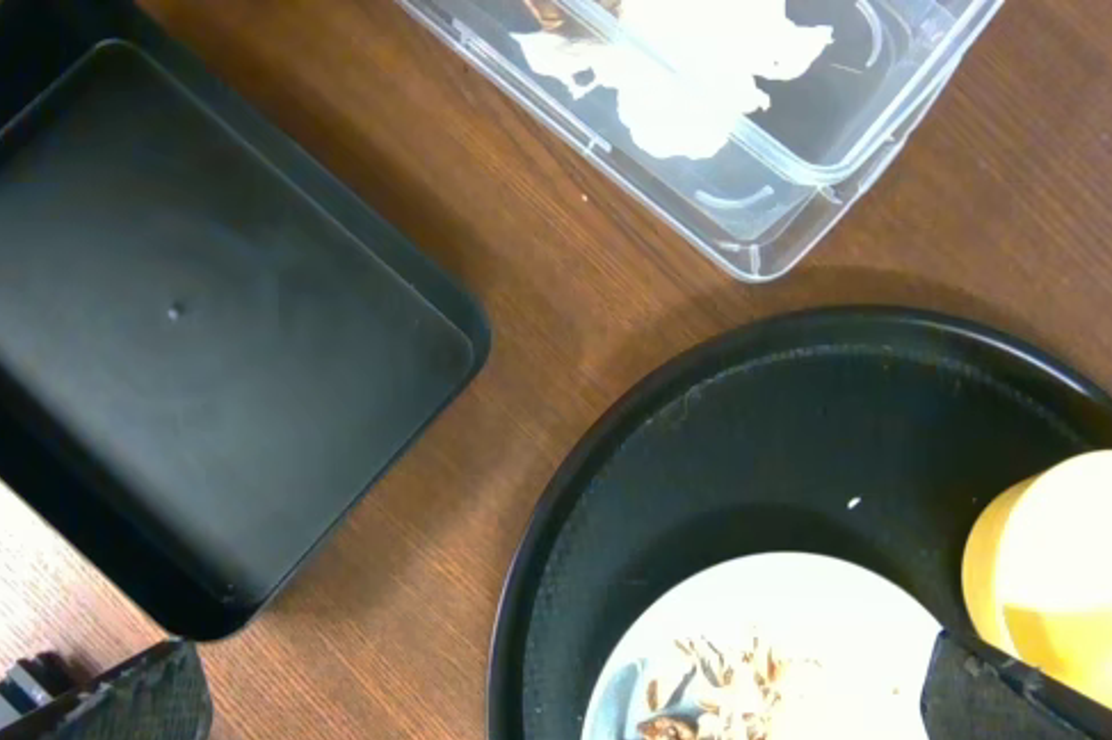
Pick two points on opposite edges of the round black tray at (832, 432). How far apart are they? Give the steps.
Actual size: about 31.1 cm
Opposite edges: (492, 655), (1070, 370)
Size in pixels = sqrt((1070 - 492)^2 + (655 - 370)^2) = 644 px
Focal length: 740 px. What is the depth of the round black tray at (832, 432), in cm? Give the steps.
Distance = focal length * actual size / size in pixels = 740 * 31.1 / 644 = 35.7 cm
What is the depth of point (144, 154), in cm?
35.8
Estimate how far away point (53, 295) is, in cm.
34.7
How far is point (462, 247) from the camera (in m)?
0.367
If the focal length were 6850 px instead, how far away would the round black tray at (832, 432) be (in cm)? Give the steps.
Distance = focal length * actual size / size in pixels = 6850 * 31.1 / 644 = 330.8 cm
